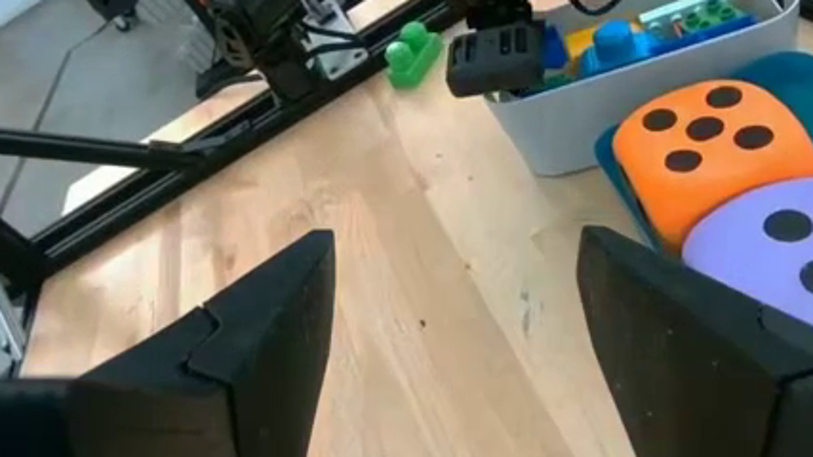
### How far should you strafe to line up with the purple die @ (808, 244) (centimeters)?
right 15.3 centimeters

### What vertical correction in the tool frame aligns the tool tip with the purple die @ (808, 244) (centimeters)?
down 6.6 centimeters

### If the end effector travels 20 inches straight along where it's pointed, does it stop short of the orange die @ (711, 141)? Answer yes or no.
no

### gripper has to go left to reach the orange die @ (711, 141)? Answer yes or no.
no

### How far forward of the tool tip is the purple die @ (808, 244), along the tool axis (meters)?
about 0.117 meters

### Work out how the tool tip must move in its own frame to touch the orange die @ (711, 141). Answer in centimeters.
right 14.3 centimeters, then down 4.7 centimeters, then forward 18.3 centimeters

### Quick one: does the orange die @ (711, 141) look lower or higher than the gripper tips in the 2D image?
higher

